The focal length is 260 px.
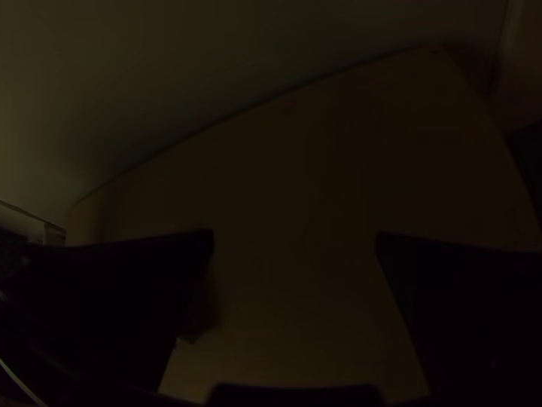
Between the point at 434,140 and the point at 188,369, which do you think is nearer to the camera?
the point at 434,140

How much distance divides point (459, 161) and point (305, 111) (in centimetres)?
25.6

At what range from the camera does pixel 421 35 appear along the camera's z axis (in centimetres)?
35.1

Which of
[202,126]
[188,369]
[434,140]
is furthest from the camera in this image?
[202,126]

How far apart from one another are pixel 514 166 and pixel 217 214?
0.470 meters

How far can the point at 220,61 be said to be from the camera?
1.268ft

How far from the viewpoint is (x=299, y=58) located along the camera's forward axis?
1.317ft

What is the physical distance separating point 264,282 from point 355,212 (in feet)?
0.530

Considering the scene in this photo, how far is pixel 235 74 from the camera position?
1.371 ft

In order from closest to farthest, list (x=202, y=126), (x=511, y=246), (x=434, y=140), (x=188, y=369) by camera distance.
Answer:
(x=511, y=246)
(x=434, y=140)
(x=188, y=369)
(x=202, y=126)

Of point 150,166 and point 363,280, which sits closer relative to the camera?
point 363,280

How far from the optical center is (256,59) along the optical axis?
15.47 inches

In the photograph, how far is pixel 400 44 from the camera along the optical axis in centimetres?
37.7

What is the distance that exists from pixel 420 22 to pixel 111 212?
83.1cm

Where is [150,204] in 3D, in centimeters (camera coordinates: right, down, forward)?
(-26.1, 0.8, 52.1)

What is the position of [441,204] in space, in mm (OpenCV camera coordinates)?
(216, 7, 280)

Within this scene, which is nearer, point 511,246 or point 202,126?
point 511,246

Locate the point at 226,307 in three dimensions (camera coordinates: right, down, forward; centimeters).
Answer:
(-7.0, 16.4, 37.8)

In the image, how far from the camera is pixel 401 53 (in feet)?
1.157

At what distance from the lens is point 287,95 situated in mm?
434

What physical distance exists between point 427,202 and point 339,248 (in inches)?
5.15

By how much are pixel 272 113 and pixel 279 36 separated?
137 millimetres

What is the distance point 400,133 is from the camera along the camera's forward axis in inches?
12.86
